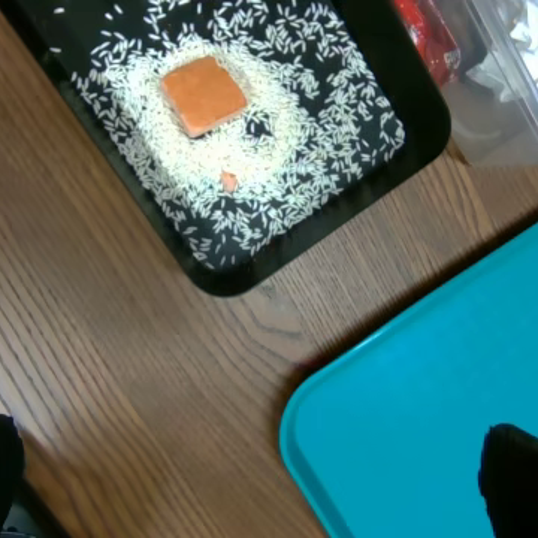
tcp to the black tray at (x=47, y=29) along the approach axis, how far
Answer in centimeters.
24.7 cm in the pointing direction.

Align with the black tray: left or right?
That's left.

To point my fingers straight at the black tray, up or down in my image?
It's up.

